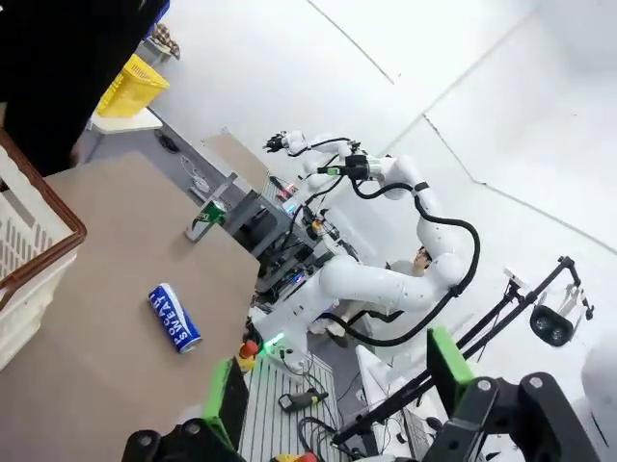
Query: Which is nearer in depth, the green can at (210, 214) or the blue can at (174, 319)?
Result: The blue can.
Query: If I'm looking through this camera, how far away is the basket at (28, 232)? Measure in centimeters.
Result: 32.7cm.
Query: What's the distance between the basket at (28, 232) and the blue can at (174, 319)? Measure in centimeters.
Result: 33.1cm.
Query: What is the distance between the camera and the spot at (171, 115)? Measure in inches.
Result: 169.7in.
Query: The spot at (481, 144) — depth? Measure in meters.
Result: 4.122m.
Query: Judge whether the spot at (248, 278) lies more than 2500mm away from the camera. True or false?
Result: False.
